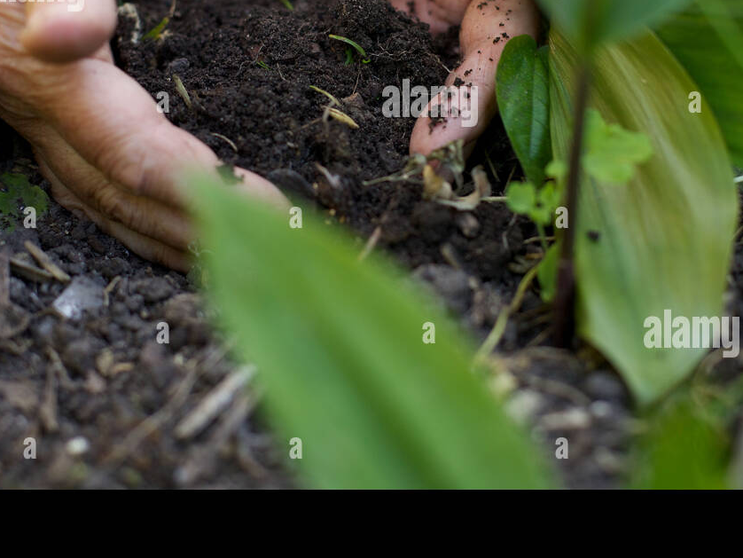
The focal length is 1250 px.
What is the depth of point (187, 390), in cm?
33.5
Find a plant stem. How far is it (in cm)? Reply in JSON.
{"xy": [571, 234], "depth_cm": 33.8}
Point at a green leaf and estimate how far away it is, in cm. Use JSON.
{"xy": [647, 210], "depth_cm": 35.9}
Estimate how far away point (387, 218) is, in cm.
38.1
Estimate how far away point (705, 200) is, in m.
0.35
